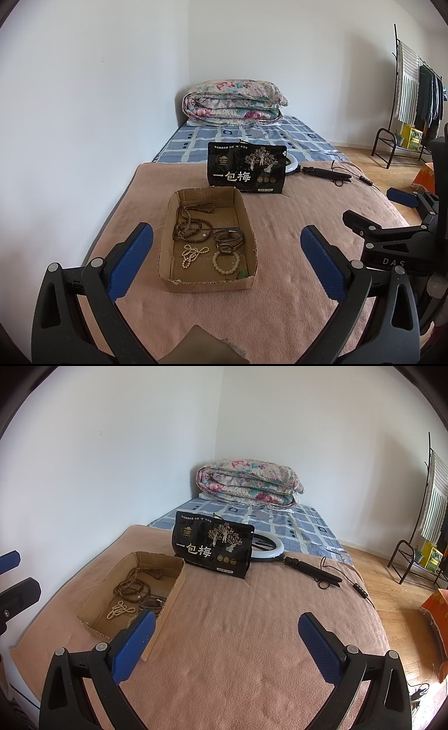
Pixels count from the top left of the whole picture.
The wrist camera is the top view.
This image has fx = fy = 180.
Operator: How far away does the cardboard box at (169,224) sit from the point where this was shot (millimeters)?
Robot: It's about 375 millimeters away.
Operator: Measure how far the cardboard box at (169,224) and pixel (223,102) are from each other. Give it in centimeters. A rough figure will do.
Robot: About 101 centimeters.
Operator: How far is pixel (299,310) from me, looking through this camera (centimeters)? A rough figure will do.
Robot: Approximately 24 centimeters.
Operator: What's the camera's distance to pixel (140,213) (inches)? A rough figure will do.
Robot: The depth is 18 inches.
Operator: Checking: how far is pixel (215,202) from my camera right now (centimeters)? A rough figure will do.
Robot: The camera is 48 centimeters from pixel (215,202).
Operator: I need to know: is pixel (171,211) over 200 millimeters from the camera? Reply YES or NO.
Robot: YES
